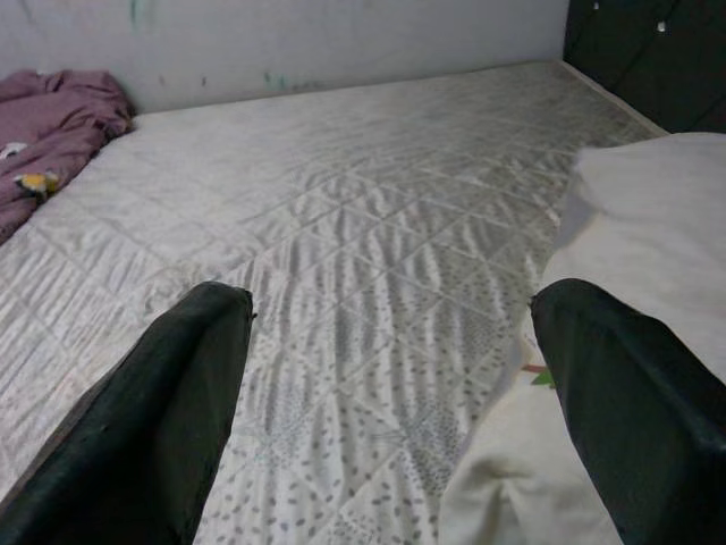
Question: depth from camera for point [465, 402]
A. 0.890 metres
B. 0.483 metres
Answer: B

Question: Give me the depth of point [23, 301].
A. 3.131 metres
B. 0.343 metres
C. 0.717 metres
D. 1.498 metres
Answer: C

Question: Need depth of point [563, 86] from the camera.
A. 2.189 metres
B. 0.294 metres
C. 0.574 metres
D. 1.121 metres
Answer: D

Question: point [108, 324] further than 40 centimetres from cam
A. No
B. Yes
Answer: B

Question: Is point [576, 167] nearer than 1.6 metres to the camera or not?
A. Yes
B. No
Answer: A

